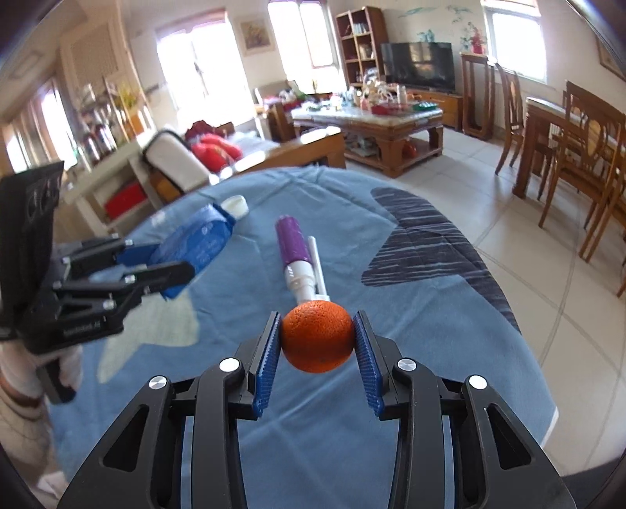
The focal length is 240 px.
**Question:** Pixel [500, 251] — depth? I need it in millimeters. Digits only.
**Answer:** 1028

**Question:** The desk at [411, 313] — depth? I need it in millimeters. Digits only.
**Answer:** 158

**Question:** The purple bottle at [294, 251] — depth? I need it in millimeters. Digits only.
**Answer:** 204

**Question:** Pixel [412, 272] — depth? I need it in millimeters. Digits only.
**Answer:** 181

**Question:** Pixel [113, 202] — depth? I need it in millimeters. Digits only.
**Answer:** 829

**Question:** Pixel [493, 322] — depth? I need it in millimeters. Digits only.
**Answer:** 132

